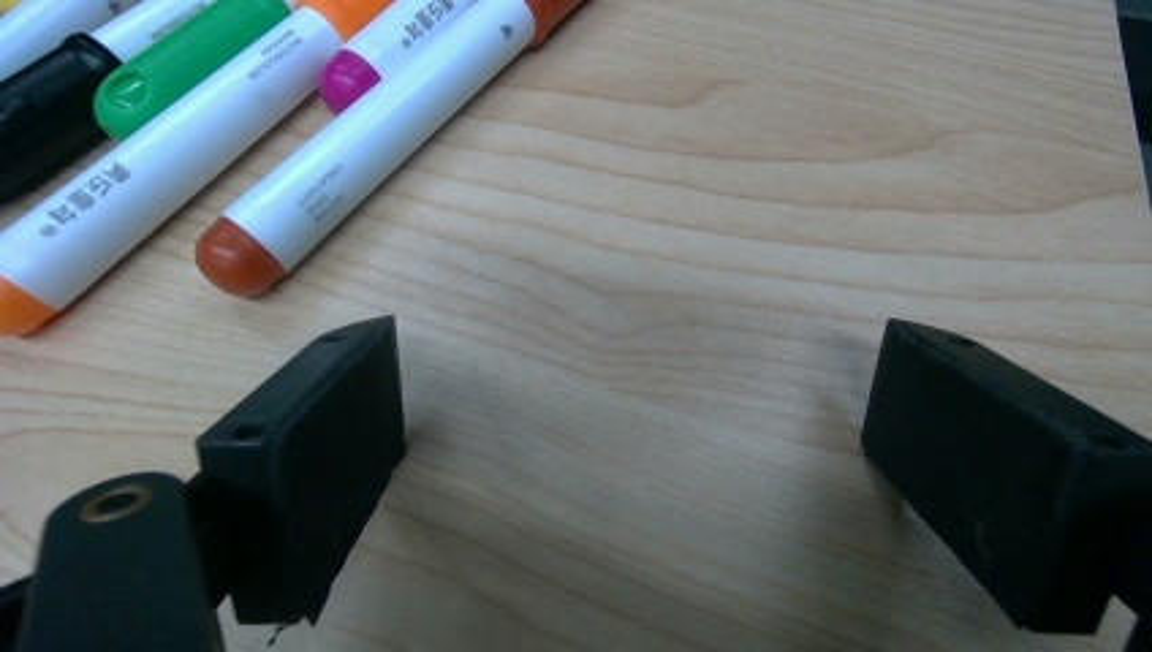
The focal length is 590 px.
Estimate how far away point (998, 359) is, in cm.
7.4
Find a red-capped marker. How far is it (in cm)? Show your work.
Location: (368, 150)
Endpoints: (359, 101), (408, 155)
Size in the image = √((408 − 359)² + (155 − 101)²) = 73 px
Actual size ≈ 1.4 cm
Depth = focal length × actual size ÷ size in the image = 590 × 1.4 ÷ 73 = 11.3 cm
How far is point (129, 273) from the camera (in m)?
0.119
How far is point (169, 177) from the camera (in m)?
0.117
